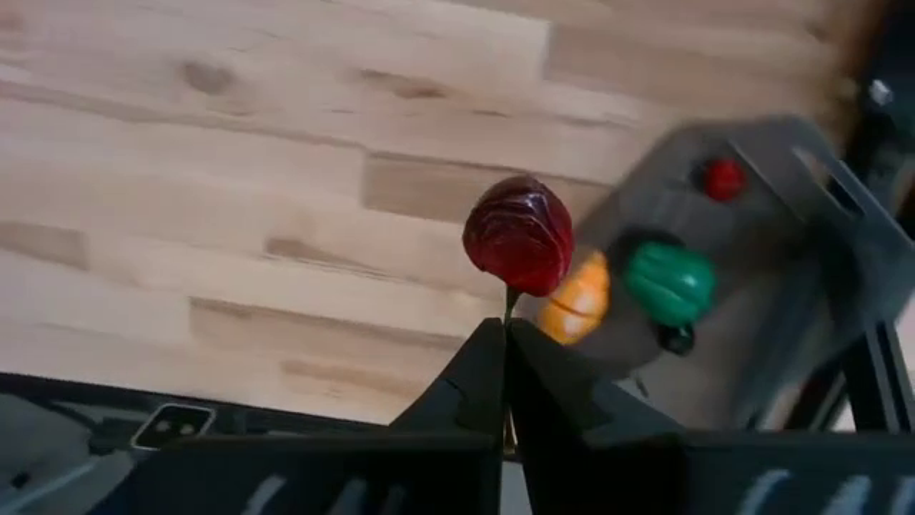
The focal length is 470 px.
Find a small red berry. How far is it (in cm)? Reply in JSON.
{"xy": [722, 178], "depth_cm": 28.3}
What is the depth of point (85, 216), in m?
0.32
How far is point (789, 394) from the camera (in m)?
0.36
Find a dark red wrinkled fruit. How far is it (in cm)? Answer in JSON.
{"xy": [519, 241], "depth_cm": 10.7}
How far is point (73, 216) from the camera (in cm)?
31.7
